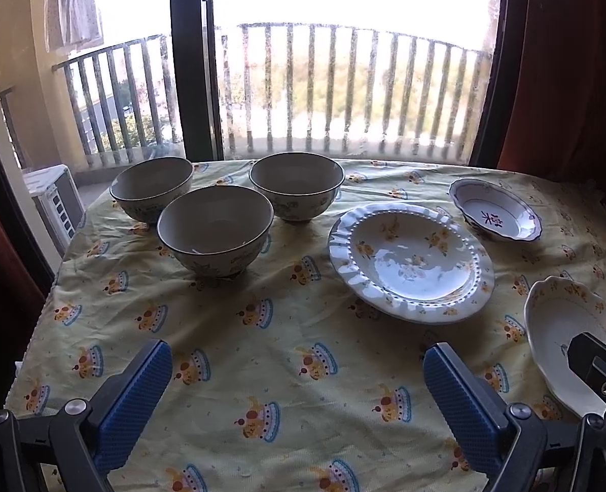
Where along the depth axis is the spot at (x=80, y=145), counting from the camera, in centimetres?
roughly 195.7 cm
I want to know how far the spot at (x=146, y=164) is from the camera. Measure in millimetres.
roughly 425 mm
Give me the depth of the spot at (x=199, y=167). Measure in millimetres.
roughly 547 mm
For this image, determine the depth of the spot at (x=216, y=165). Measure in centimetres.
roughly 55.3 cm
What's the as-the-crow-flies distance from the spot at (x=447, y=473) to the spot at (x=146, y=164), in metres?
roughly 0.532 m
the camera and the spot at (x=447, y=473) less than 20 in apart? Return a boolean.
true
